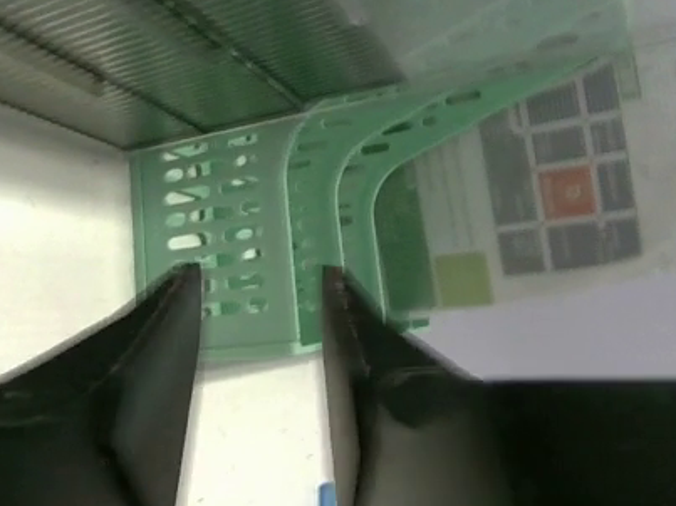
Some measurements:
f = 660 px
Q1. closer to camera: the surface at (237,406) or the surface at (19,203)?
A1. surface at (19,203)

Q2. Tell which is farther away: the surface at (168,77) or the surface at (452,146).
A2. surface at (452,146)

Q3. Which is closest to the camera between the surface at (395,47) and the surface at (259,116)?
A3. surface at (395,47)

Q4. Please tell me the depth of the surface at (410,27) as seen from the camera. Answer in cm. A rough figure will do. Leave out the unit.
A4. 28

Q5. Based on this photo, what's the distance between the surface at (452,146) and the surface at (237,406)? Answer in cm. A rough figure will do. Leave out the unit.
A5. 24

